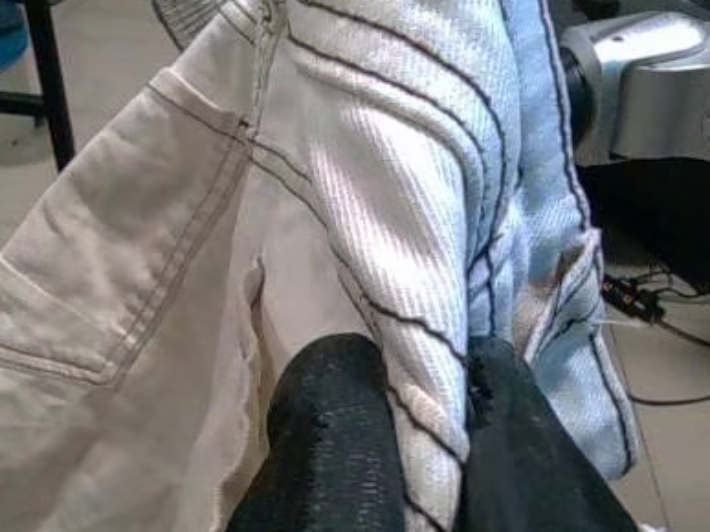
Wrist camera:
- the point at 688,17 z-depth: 13 inches.
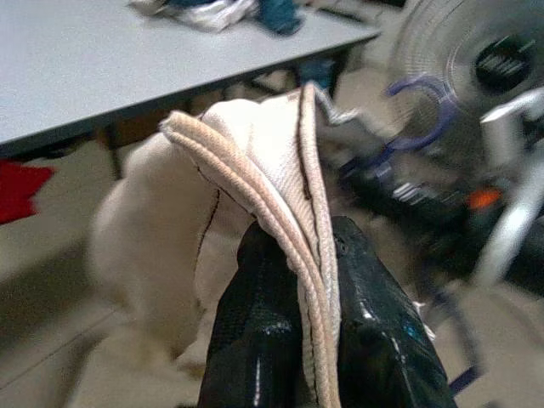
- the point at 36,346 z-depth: 35 inches.
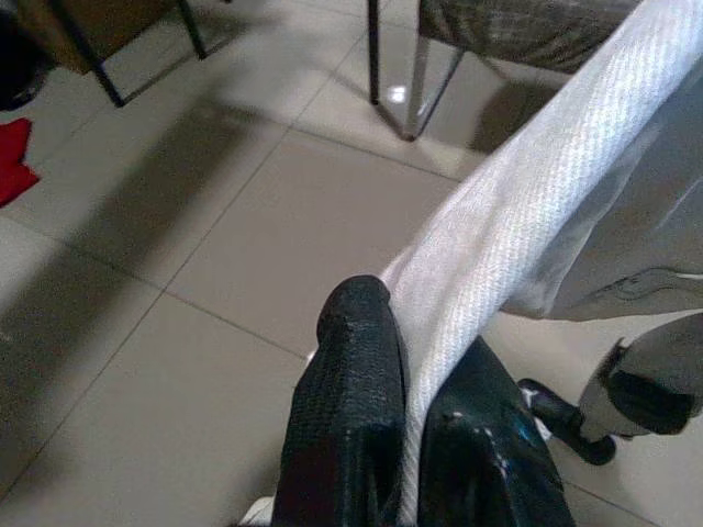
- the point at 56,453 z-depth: 33 inches.
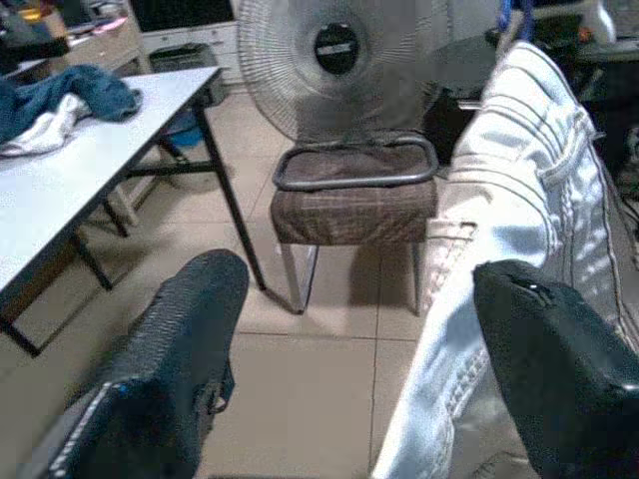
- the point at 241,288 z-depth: 4 inches.
